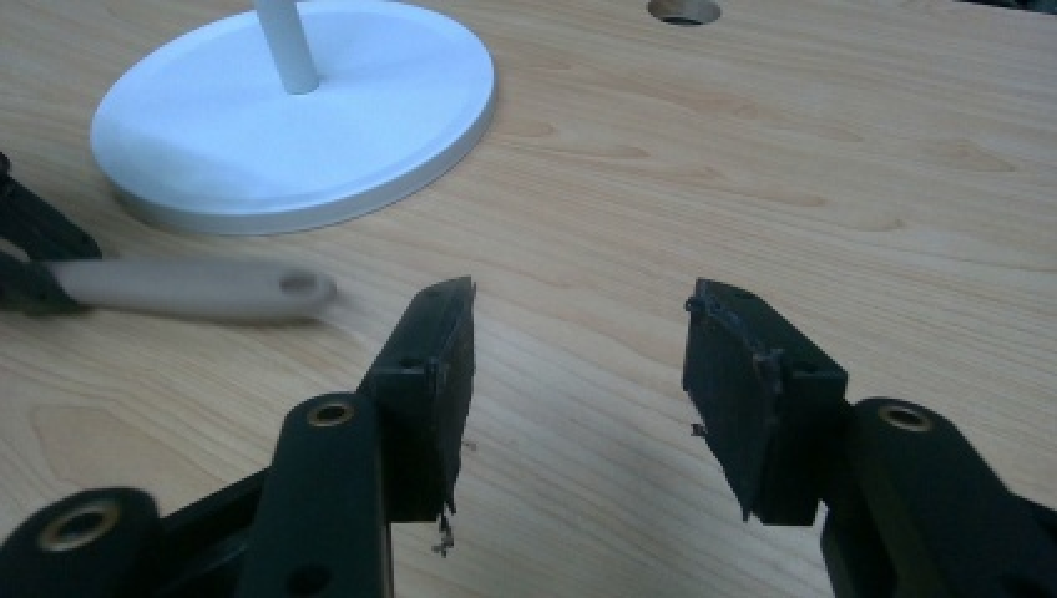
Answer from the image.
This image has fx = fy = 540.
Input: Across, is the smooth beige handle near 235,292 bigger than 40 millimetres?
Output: no
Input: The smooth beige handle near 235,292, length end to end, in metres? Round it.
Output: around 0.10 metres
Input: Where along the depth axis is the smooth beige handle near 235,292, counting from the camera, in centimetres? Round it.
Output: around 19 centimetres
